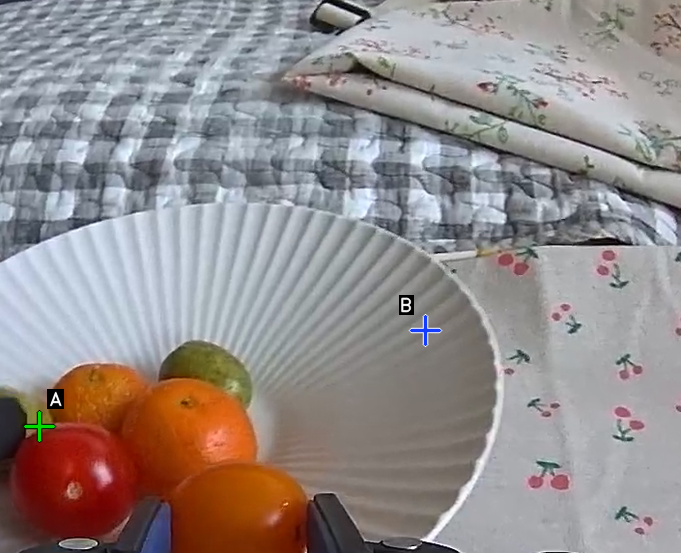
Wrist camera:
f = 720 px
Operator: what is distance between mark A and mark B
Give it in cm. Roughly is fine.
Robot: 13 centimetres.
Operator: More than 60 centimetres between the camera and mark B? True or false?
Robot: False.
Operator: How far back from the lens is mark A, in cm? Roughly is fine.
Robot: 21 centimetres.
